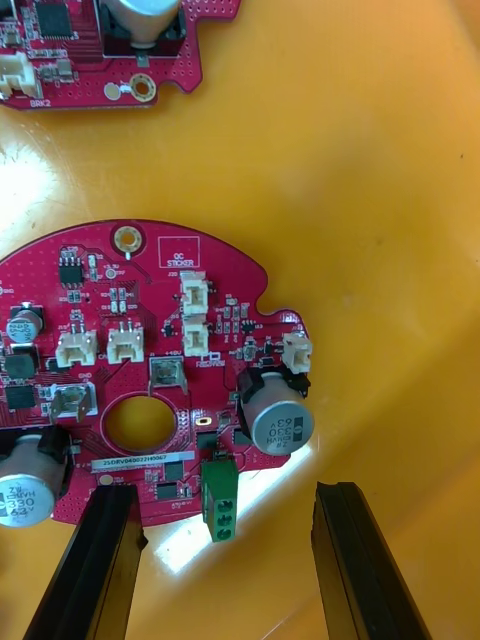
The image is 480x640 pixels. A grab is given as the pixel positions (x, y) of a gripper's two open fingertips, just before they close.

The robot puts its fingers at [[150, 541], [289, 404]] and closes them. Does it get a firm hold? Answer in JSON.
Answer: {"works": false, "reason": "blocked"}

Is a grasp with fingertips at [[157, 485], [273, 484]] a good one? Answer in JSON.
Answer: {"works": true}

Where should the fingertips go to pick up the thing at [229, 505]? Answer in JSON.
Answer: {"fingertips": [[163, 492], [271, 482]]}

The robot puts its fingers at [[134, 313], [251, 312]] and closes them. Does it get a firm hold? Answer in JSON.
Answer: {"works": true}

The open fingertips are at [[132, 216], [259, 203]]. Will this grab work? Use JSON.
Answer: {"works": false, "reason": "misses"}

